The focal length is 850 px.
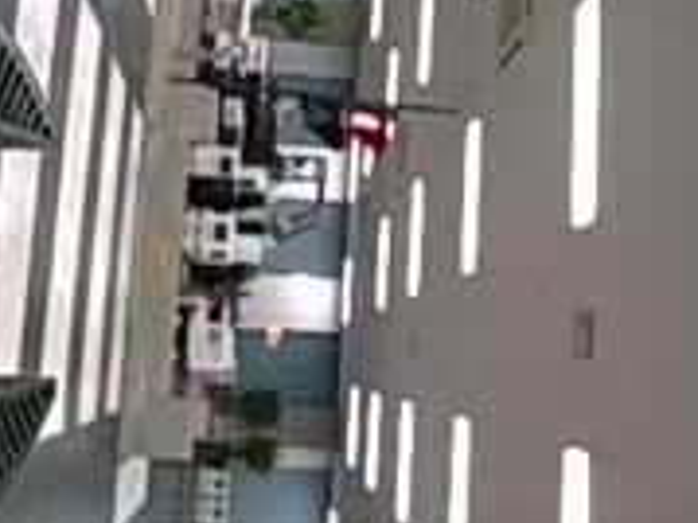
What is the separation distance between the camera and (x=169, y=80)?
614.8cm

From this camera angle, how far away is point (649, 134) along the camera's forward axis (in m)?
3.756

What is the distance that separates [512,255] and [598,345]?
1426mm

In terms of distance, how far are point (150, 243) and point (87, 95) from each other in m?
2.003

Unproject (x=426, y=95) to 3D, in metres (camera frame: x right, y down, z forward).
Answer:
(0.712, -1.534, 7.832)

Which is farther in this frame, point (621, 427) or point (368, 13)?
point (368, 13)

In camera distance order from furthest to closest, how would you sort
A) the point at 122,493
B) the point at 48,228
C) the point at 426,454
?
the point at 426,454
the point at 122,493
the point at 48,228

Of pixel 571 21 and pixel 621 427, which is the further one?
pixel 571 21

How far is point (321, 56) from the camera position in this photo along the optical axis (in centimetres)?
959.2

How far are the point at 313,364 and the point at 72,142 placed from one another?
20.587 feet

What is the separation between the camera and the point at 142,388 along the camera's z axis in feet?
19.288

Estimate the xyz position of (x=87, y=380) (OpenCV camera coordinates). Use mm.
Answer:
(-1440, 655, 4604)

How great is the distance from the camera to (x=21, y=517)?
11.409ft

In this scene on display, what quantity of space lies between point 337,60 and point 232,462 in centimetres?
471.7

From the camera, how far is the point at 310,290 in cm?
995.6

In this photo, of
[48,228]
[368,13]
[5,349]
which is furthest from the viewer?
[368,13]

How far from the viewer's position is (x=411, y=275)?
7.761 metres

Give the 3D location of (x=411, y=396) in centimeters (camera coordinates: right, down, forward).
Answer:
(54.8, 120.0, 755.3)

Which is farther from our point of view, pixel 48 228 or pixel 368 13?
pixel 368 13

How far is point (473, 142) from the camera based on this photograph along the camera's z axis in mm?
6431

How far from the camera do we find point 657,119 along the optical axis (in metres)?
3.684

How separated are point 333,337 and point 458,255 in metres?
3.737

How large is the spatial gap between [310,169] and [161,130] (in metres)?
3.783
